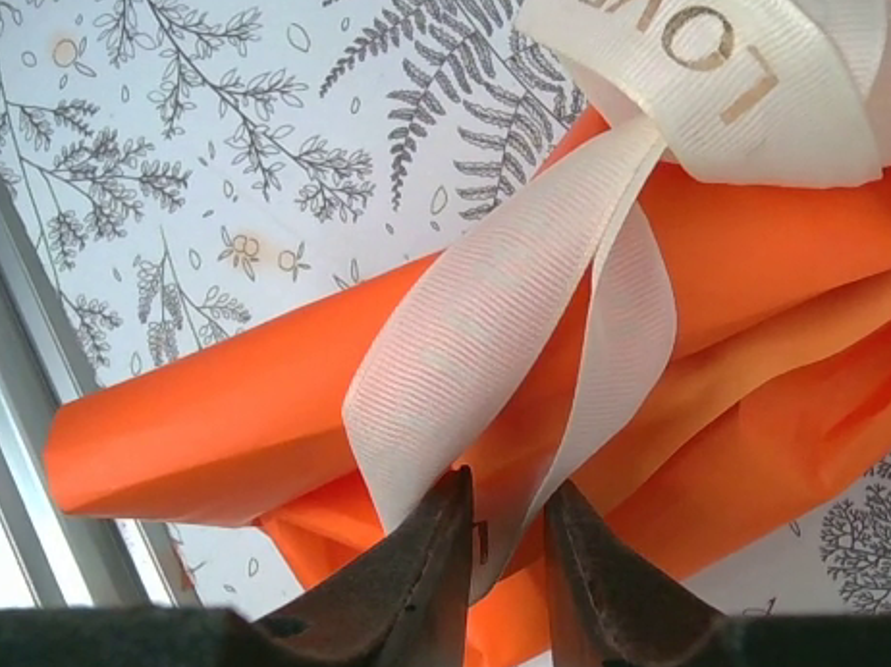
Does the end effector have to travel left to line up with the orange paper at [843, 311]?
No.
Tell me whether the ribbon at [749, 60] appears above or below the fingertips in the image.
Above.
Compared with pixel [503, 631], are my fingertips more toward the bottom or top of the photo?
Top.
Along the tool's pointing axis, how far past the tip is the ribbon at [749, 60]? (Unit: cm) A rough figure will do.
2 cm.
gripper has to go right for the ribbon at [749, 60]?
Yes.
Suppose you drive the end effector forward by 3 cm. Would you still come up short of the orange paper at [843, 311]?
No.
